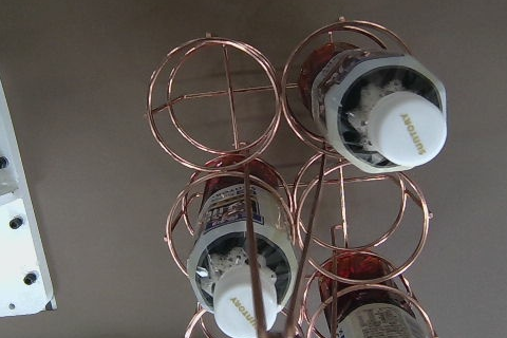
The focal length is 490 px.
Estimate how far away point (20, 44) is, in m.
0.461
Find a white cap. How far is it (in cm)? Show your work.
Pixel: (406, 125)
Endpoints: (374, 107), (438, 150)
Size in the image = √((438 - 374)² + (150 - 107)²) = 77 px
Actual size ≈ 3.8 cm
Depth = focal length · actual size / size in the image = 490 · 3.8 / 77 = 24.2 cm
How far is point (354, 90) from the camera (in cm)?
27.5
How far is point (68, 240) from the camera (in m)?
0.503
